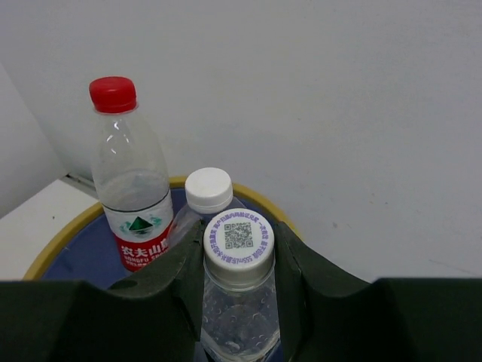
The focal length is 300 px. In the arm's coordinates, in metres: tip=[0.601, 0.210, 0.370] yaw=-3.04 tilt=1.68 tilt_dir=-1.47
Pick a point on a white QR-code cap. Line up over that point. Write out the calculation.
White QR-code cap: at (239, 240)
Where the gripper would land: (240, 227)
Gap right in the image: about 0.000 m
Gap up in the image: about -0.021 m
Image right, in the arm's axes = (cos(yaw), sin(yaw)) = (cos(-3.04), sin(-3.04)) = (-0.995, -0.101)
Image up, in the arm's axes = (-sin(yaw), cos(yaw)) = (0.101, -0.995)
Move = gap right * image right + gap up * image up = 0.000 * (-0.995, -0.101) + (-0.021) * (0.101, -0.995) = (-0.002, 0.021) m
Goal = tip + move = (0.601, 0.210) + (-0.002, 0.021) = (0.599, 0.231) m
Distance to move = sqrt((-0.002)^2 + 0.021^2) = 0.021 m
Already lined up (within 0.02 m)? 0.021 >= 0.02, so no
